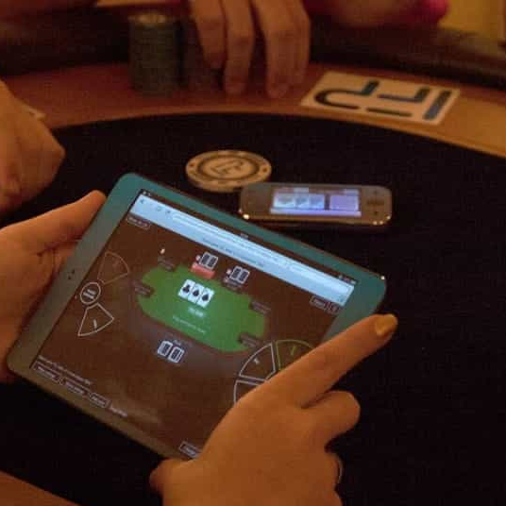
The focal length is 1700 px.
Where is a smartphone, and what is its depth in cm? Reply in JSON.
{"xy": [316, 205], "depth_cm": 118.9}
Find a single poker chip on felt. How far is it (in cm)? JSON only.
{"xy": [227, 170], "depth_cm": 125.5}
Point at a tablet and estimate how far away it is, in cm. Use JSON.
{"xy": [180, 314], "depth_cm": 99.8}
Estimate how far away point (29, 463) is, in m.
0.990
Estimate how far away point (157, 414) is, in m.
0.973
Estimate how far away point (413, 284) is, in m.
1.121
